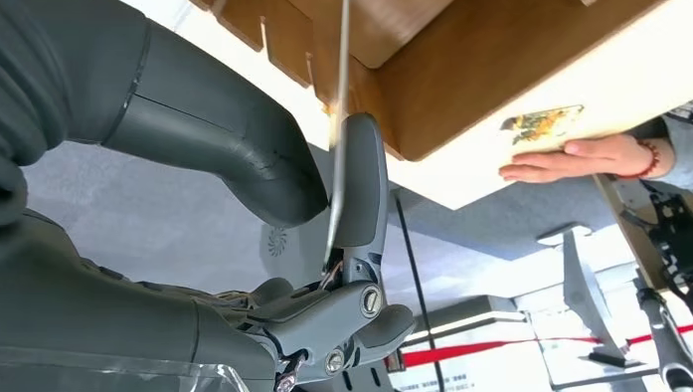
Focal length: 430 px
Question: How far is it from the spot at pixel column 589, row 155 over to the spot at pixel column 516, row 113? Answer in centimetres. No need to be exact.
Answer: Estimated: 15 centimetres.

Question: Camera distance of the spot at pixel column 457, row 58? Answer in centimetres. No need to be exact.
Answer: I'd estimate 22 centimetres.

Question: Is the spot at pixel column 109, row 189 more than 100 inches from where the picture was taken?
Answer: no

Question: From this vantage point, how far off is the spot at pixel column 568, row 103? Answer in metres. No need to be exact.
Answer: I'd say 0.45 metres.

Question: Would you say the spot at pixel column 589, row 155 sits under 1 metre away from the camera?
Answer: yes

